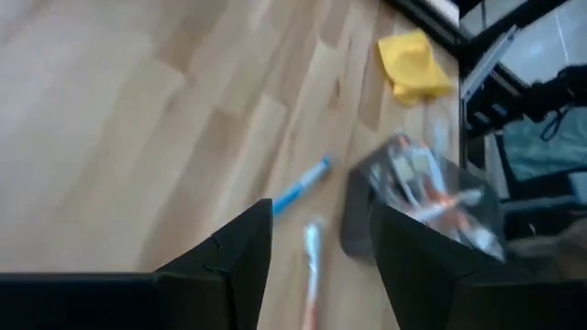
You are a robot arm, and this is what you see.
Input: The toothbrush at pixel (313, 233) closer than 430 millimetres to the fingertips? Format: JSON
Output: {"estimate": true}
